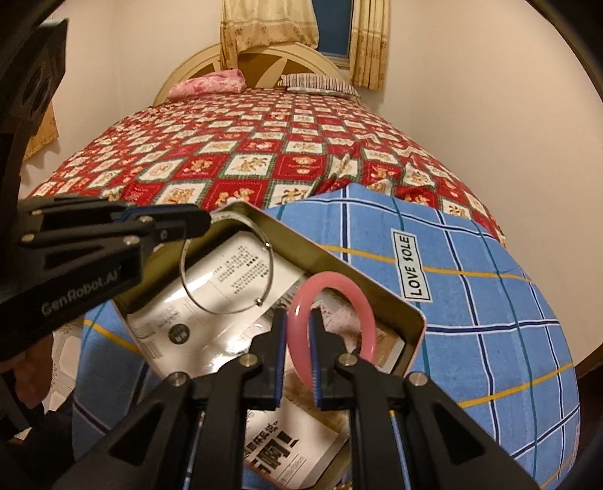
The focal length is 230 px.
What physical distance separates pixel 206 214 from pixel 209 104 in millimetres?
1285

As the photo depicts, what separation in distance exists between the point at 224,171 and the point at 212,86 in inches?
58.80

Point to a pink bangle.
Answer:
[362,305]

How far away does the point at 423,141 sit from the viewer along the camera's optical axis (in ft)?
5.592

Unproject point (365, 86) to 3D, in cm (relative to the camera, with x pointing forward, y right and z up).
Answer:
(154.8, 62.6, 150.5)

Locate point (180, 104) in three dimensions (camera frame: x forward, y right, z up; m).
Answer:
(1.158, -0.760, 1.026)

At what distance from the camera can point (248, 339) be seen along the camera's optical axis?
16.9cm

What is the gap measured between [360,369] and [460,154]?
1835 millimetres

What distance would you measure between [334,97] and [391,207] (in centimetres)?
159.1

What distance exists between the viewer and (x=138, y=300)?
0.549 ft

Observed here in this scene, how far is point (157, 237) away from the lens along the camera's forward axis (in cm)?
9.8

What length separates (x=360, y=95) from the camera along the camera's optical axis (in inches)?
67.31

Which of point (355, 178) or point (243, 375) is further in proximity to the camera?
point (355, 178)

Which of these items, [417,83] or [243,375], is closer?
[243,375]

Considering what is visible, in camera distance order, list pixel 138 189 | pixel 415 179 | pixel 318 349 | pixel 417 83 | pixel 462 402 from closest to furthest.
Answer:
1. pixel 318 349
2. pixel 462 402
3. pixel 138 189
4. pixel 415 179
5. pixel 417 83

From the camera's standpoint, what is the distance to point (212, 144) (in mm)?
459

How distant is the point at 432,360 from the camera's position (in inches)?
6.42

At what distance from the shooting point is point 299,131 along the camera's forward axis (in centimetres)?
58.7
